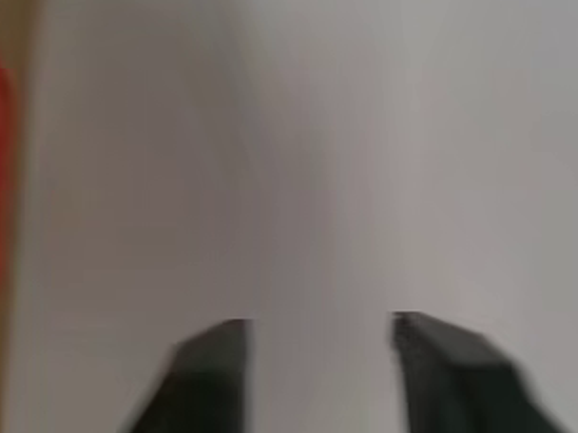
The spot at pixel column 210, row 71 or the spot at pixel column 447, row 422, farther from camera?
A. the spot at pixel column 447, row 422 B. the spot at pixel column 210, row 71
B
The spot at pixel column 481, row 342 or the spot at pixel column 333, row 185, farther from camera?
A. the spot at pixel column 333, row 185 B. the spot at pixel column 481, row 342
A
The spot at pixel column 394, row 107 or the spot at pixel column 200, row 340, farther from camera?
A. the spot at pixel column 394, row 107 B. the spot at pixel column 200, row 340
A
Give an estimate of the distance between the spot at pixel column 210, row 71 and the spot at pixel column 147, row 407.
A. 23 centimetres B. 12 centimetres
B
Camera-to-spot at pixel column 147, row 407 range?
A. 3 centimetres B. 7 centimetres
B
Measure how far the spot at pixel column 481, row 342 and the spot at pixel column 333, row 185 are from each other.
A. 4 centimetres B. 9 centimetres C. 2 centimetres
B
